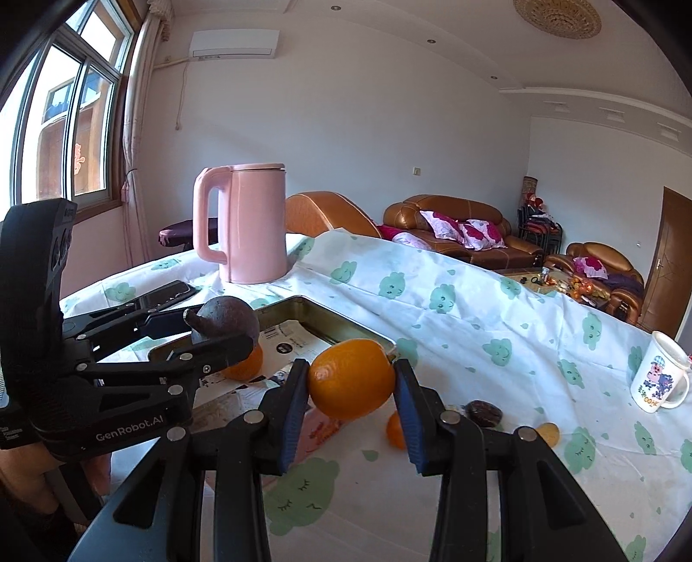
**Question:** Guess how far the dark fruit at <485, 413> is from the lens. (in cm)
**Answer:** approximately 19 centimeters

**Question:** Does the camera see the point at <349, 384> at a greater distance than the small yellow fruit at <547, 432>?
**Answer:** nope

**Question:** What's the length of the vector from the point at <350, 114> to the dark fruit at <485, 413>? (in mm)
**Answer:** approximately 2777 millimeters

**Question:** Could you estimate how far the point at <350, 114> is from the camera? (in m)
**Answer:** approximately 2.19 meters

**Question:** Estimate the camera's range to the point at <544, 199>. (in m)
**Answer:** approximately 3.34 meters

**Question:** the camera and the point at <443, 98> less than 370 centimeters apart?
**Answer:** yep

